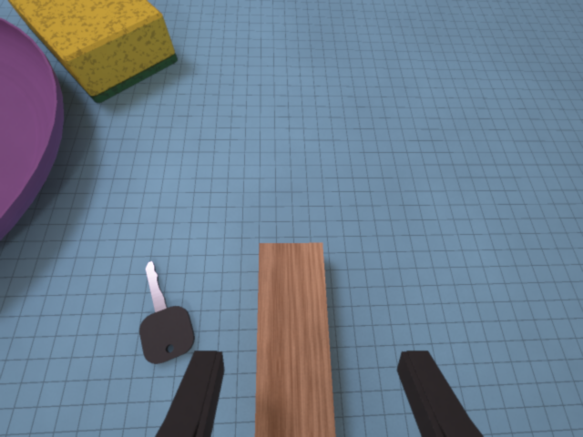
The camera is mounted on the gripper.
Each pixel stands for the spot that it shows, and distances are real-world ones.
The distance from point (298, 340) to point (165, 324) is 2.8 in.
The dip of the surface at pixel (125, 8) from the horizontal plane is 0 deg.
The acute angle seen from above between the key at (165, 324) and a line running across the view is 68 deg.
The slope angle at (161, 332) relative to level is 0 deg.
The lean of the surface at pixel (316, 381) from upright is 90 deg.
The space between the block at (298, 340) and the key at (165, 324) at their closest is 1.3 in.
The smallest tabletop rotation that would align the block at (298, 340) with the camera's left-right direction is 89 deg.
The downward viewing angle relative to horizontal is 67 deg.
